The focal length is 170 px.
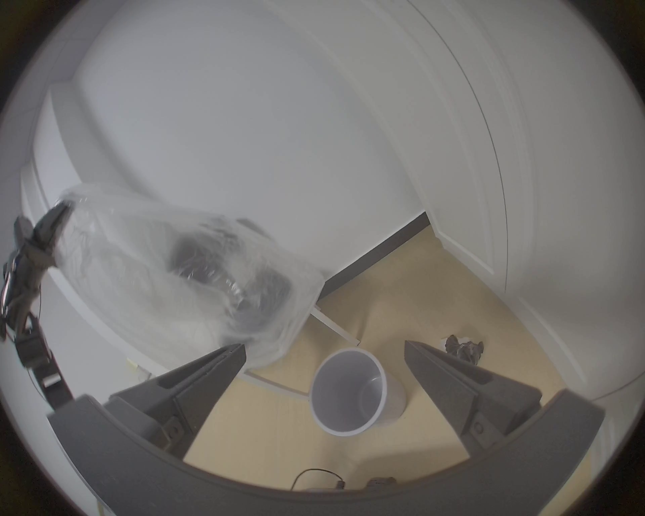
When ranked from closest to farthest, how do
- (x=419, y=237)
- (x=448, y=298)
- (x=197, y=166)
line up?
(x=448, y=298)
(x=197, y=166)
(x=419, y=237)

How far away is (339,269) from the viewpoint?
3.273 ft

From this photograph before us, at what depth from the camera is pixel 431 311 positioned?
0.58 meters

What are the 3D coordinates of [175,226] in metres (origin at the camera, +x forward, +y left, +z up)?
(0.781, 0.821, 0.178)

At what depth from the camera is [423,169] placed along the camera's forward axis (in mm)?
428

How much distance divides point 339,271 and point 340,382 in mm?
609

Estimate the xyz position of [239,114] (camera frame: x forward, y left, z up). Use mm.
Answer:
(561, 354, 612)

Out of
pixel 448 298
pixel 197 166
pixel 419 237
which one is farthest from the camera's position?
pixel 419 237

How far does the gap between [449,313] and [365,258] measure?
529 millimetres

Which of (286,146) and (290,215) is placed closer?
(286,146)

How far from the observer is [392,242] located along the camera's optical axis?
0.92m

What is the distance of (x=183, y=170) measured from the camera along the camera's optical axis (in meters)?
0.64

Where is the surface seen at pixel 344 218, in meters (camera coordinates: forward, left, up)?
(0.847, -0.106, 0.198)

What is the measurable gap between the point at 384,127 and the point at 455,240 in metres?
0.45

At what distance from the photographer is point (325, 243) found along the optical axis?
0.91 meters

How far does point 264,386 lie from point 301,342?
16.17 inches

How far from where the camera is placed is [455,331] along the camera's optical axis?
0.47 meters

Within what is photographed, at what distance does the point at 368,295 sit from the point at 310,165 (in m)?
0.68

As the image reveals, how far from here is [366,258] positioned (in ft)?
3.17

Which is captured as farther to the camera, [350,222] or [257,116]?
[350,222]

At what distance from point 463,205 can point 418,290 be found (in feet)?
1.41

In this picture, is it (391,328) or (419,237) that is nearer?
(391,328)

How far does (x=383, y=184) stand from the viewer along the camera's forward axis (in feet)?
2.52
